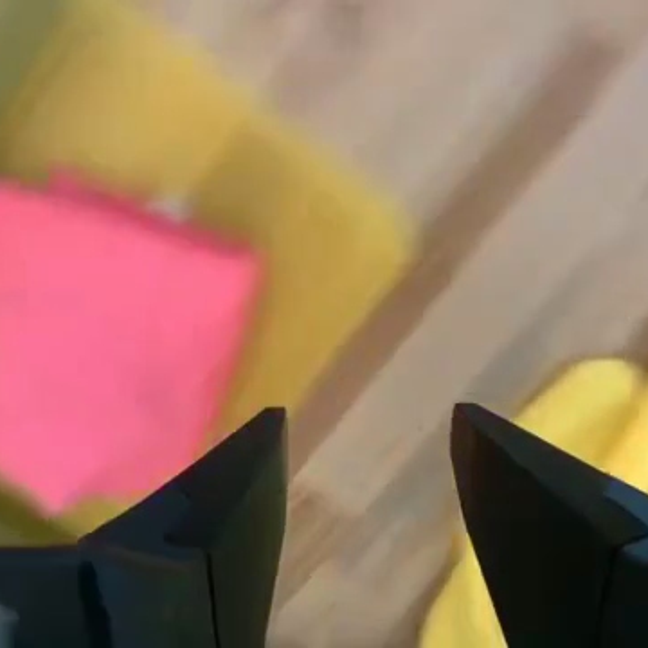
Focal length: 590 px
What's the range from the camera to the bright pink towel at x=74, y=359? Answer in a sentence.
From where the picture was taken, the bright pink towel at x=74, y=359 is about 273 millimetres away.
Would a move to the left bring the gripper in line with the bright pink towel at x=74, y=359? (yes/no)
yes
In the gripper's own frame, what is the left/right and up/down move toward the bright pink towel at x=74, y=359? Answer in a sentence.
To center the bright pink towel at x=74, y=359 on the tool axis, the gripper moves 122 millimetres to the left and 51 millimetres down.
